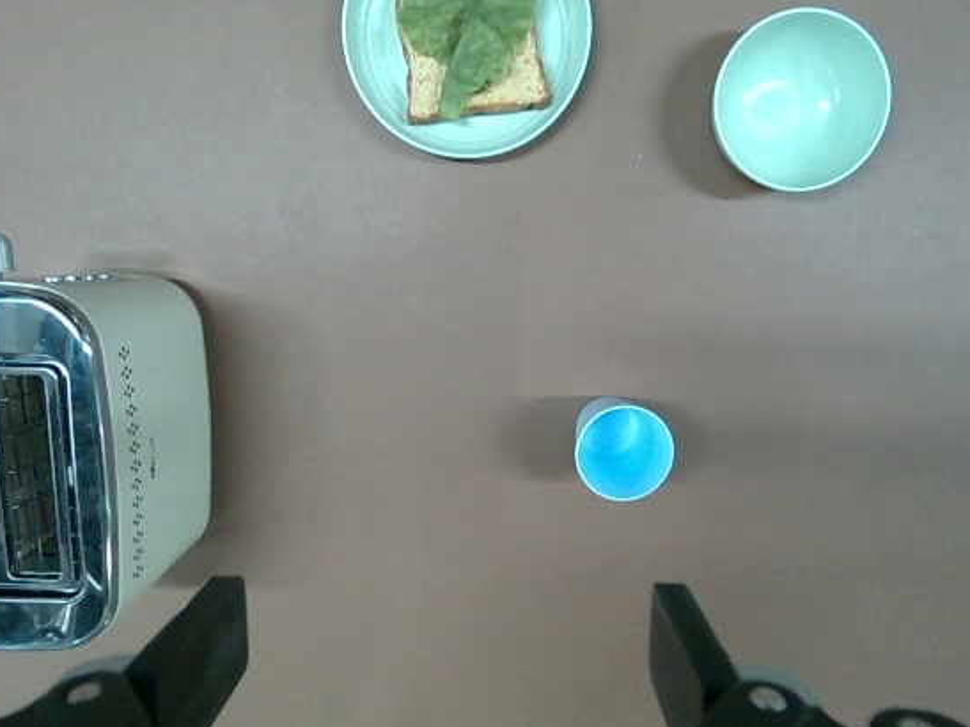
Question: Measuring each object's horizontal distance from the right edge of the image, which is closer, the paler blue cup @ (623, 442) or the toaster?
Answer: the paler blue cup

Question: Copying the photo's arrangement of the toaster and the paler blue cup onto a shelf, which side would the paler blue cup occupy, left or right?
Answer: right

